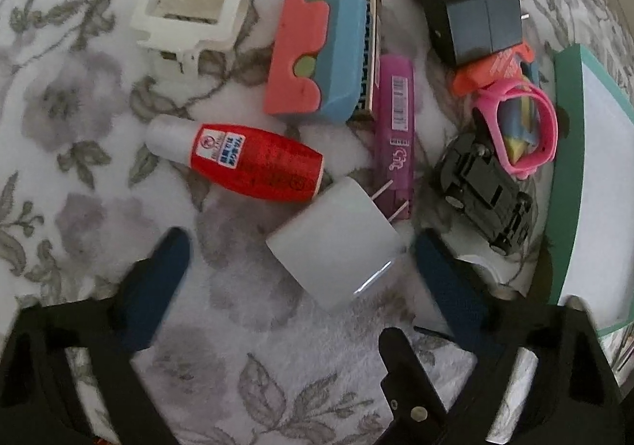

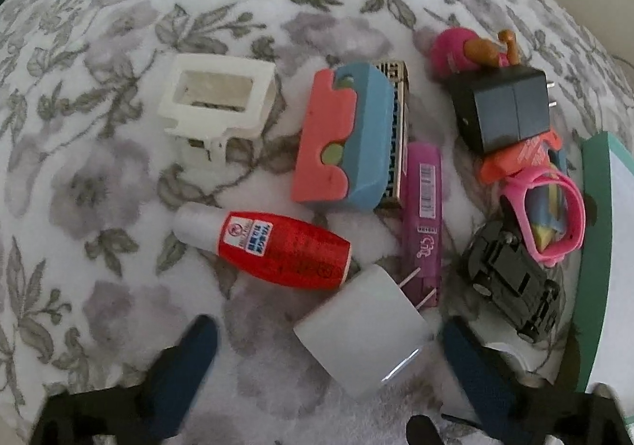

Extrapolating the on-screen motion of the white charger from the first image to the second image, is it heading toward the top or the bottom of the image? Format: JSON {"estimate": "the bottom"}
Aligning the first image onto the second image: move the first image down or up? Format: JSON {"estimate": "down"}
